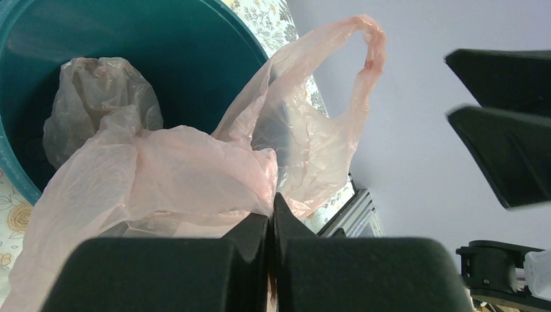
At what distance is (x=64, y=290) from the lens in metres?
0.031

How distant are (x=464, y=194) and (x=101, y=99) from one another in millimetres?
885

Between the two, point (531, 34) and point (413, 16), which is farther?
point (413, 16)

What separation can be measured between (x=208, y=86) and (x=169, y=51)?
0.061m

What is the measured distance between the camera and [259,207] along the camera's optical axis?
120 millimetres

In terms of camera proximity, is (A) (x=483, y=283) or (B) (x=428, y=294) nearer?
(B) (x=428, y=294)

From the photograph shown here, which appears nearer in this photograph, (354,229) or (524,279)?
(524,279)

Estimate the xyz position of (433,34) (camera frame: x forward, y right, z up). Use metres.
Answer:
(0.676, 0.384, 0.306)

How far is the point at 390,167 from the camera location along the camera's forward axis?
88.8 centimetres

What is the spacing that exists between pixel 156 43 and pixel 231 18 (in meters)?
0.097

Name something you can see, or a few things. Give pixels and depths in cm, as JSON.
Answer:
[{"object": "bin", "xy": [169, 52], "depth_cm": 33.1}]

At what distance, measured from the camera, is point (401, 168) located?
868 mm

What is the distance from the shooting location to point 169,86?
37.9 centimetres

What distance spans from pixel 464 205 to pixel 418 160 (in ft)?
0.591

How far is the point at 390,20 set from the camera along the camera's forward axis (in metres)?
0.721

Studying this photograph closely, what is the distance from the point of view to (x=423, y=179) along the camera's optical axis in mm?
840

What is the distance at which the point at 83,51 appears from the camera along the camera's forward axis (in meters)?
0.281

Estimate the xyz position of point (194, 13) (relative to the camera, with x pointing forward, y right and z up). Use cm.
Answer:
(28.2, -8.4, 14.8)
